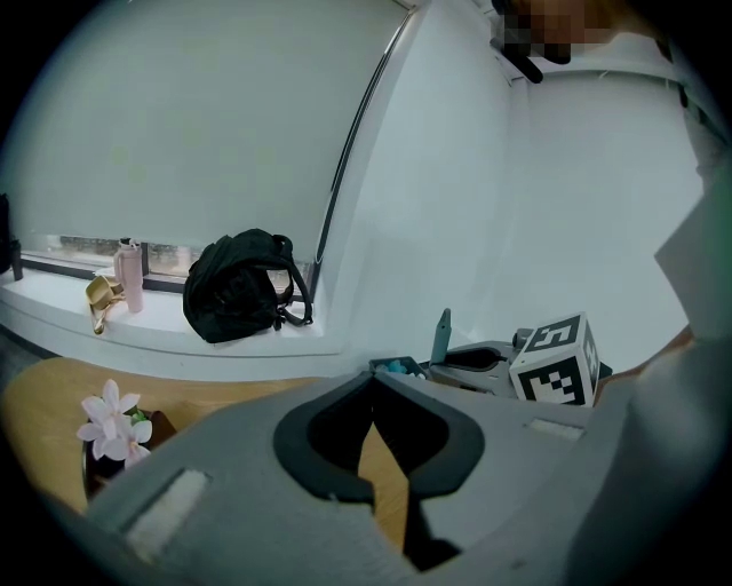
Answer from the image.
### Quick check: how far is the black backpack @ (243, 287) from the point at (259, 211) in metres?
roughly 0.351 meters

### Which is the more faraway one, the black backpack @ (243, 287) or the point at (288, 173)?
That's the point at (288, 173).

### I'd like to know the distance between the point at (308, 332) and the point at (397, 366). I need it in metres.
Estimated: 0.442 meters.

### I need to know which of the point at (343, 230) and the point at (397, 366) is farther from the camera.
Looks like the point at (397, 366).

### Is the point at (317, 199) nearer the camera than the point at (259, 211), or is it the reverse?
The point at (259, 211).

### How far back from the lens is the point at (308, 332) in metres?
The point at (308, 332) sits about 0.665 meters away.

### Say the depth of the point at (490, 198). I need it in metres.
About 0.899 meters.

